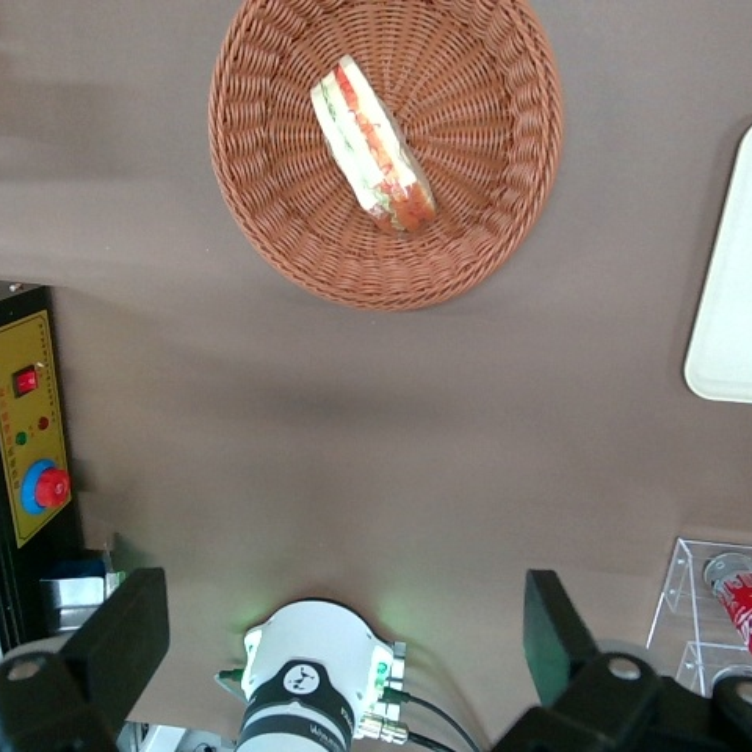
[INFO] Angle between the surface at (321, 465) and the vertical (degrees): 90 degrees
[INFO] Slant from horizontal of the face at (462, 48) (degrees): 2 degrees
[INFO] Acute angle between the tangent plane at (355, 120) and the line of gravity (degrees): 50 degrees
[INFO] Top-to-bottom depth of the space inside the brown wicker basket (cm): 5 centimeters
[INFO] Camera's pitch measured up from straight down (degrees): 21 degrees
